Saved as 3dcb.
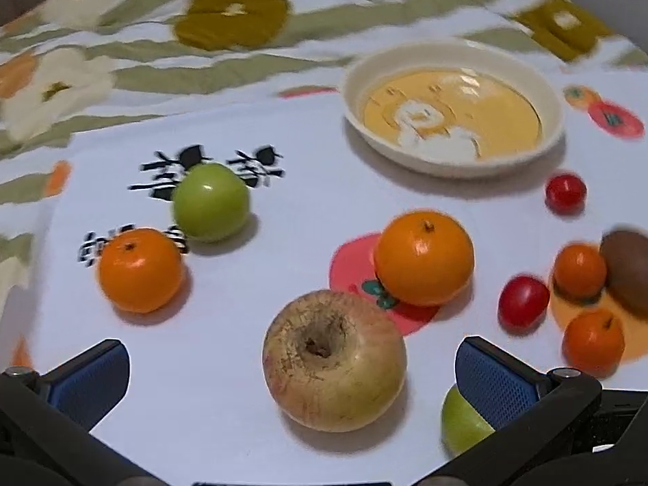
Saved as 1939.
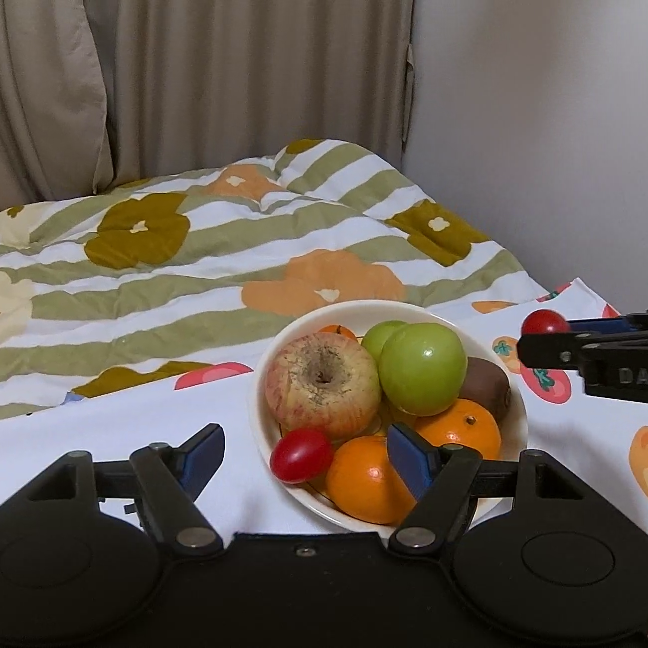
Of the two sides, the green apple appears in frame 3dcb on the left.
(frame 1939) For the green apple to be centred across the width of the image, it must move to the left.
